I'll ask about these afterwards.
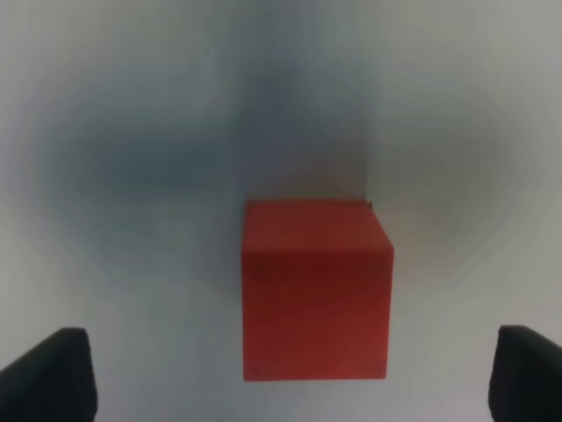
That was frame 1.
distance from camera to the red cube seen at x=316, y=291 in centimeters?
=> 14.8
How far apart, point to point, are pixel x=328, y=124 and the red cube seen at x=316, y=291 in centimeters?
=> 6.9
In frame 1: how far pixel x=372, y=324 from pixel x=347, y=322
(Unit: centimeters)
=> 0.7
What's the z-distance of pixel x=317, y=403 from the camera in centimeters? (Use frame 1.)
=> 22.8
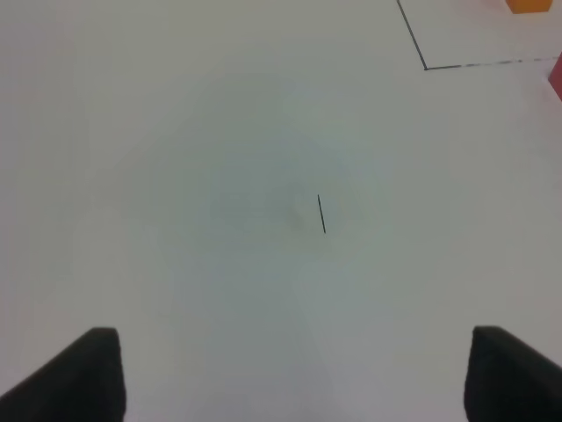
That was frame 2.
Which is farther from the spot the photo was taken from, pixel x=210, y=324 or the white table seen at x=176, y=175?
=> white table seen at x=176, y=175
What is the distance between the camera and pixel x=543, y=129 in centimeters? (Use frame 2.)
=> 47.1
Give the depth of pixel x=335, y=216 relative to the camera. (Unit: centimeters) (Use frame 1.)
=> 18.0
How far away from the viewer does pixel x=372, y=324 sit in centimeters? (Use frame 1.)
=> 15.2
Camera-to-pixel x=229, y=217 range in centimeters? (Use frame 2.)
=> 42.3
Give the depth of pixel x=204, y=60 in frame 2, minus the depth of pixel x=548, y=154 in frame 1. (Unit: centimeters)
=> 33.9
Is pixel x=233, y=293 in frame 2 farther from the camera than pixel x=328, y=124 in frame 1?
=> yes
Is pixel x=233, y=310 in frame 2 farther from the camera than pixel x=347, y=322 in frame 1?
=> yes
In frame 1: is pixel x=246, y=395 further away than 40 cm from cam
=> no
